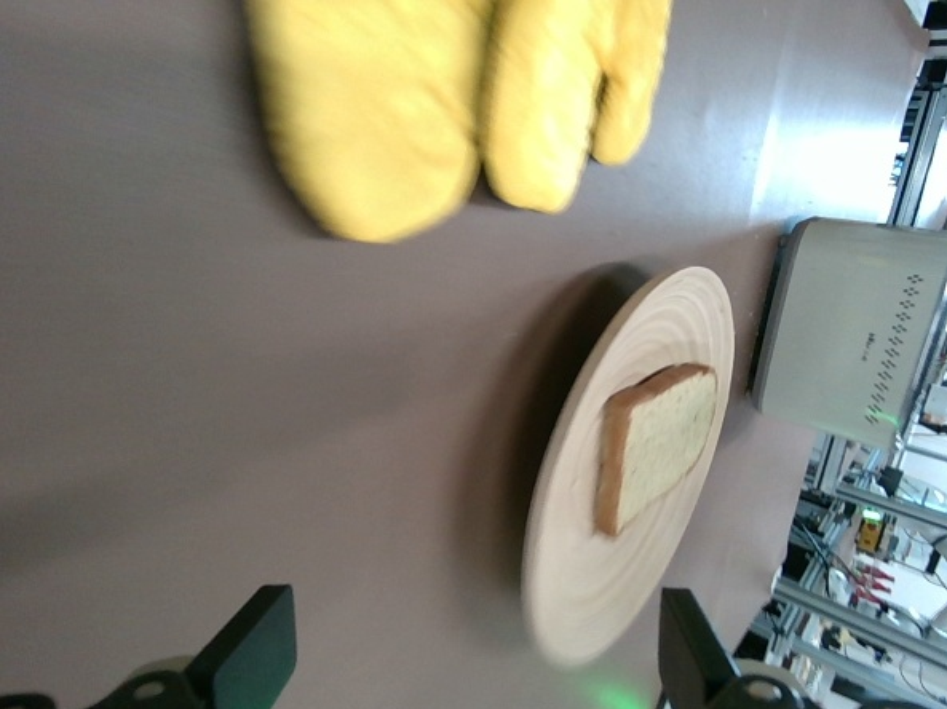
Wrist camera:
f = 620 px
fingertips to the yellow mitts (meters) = left: 0.013, up: 0.169, forward: 0.091
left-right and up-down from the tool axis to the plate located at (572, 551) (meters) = right: 0.049, down: 0.073
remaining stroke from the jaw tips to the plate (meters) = 0.259
